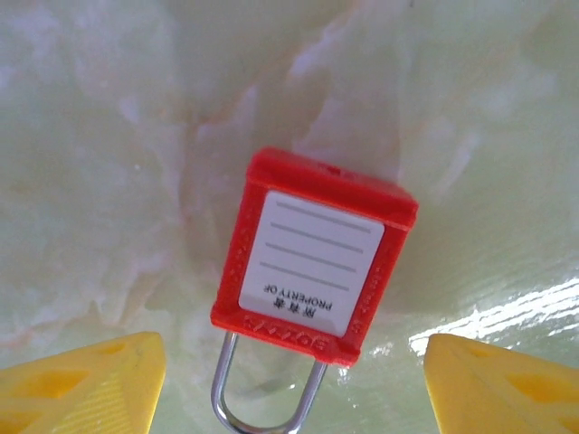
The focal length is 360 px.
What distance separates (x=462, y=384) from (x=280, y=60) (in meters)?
0.084

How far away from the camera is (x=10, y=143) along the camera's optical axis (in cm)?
10.2

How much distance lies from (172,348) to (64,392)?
5.2 centimetres

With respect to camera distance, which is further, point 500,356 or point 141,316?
point 141,316

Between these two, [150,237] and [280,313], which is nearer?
[280,313]

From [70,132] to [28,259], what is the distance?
4.5cm

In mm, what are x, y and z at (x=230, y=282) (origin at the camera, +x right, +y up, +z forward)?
(-14, -16, 85)

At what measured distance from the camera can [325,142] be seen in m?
0.093

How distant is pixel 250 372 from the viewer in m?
0.116

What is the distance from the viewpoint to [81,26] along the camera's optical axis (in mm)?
91

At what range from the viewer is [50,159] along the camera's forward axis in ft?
0.334

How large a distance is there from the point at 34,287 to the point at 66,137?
0.052 meters

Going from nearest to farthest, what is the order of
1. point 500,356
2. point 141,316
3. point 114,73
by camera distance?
point 500,356, point 114,73, point 141,316

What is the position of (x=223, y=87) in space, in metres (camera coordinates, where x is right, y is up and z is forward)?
(-0.017, 0.034, 0.092)

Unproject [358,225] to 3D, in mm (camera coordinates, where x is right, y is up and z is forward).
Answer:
(15, -2, 78)

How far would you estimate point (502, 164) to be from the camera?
91 millimetres

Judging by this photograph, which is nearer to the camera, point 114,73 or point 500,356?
point 500,356

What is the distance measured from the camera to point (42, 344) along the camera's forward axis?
12.1cm

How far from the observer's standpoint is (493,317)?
0.102 meters

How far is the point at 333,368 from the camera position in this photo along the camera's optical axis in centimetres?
11.2

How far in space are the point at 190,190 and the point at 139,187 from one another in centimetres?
1.5

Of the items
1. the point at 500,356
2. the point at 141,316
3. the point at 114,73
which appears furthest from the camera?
the point at 141,316

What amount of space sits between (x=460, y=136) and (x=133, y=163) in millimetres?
88
